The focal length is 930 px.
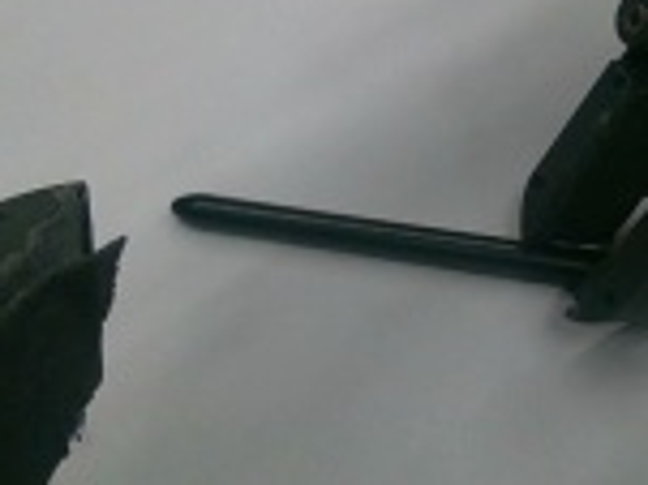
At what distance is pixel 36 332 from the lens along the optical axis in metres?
0.080

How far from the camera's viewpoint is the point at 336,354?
0.186m

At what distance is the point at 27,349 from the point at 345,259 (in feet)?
0.401

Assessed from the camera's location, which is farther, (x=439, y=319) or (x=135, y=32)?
(x=135, y=32)

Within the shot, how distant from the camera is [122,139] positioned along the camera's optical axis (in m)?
0.223

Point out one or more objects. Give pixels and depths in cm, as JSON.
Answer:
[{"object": "thin black rod", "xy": [349, 229], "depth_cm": 19.8}]

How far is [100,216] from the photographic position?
0.693 ft

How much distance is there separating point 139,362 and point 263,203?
0.145 feet

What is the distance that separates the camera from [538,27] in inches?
9.08

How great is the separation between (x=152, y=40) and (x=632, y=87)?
0.426ft

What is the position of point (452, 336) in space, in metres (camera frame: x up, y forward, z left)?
(-0.018, 0.185, -0.026)

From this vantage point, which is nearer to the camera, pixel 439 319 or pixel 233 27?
pixel 439 319

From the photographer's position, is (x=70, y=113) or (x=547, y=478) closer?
(x=547, y=478)

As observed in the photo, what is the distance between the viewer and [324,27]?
238mm

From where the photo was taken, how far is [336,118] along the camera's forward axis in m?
0.221

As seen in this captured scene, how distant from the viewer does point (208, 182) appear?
0.213m

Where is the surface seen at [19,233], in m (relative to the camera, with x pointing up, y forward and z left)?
(0.001, 0.084, 0.027)

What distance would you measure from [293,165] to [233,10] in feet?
0.187
